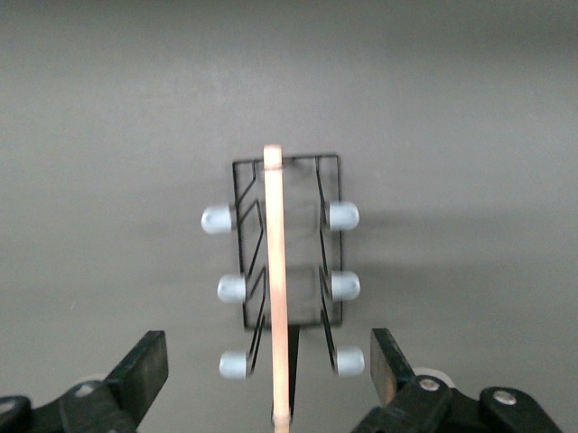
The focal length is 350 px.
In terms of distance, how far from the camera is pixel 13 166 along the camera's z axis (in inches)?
18.06

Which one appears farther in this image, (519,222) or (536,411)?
(519,222)

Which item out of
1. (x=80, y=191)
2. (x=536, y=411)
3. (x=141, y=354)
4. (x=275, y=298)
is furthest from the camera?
(x=80, y=191)

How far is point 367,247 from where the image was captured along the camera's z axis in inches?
18.11

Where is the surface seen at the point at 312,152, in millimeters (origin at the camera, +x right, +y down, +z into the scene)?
(25, -86, 440)

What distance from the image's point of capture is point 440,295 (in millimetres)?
468

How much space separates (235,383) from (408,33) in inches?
20.34

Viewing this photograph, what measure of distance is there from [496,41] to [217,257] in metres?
0.434

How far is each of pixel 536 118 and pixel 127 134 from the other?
509 millimetres

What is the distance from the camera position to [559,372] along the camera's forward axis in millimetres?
481

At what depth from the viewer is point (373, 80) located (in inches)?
16.62

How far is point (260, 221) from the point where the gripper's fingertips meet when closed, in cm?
30.1

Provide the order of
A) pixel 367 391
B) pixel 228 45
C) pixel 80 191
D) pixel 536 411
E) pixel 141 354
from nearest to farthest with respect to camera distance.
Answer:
pixel 536 411, pixel 141 354, pixel 228 45, pixel 80 191, pixel 367 391

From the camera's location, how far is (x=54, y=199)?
18.31 inches

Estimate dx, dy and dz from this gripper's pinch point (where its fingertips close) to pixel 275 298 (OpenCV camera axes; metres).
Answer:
(-0.003, 0.002, 0.126)

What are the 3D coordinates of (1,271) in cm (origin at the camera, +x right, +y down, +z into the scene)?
(-40.7, 7.2, 48.7)

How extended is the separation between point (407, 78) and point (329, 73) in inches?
3.73

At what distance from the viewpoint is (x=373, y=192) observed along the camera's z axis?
447 millimetres

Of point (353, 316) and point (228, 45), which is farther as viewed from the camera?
point (353, 316)

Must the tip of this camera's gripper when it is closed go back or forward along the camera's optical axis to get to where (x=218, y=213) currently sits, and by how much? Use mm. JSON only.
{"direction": "forward", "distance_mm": 165}

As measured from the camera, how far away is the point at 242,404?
0.511 m

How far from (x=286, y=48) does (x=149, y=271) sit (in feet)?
1.121

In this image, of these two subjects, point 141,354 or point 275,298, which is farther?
point 275,298

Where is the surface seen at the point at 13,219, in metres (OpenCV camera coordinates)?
(-0.378, -0.001, 0.472)

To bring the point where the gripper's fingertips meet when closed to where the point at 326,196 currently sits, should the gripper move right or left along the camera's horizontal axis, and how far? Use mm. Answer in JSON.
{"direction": "right", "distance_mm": 55}

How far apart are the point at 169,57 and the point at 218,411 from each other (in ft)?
1.620

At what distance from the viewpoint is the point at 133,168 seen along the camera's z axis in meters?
0.453
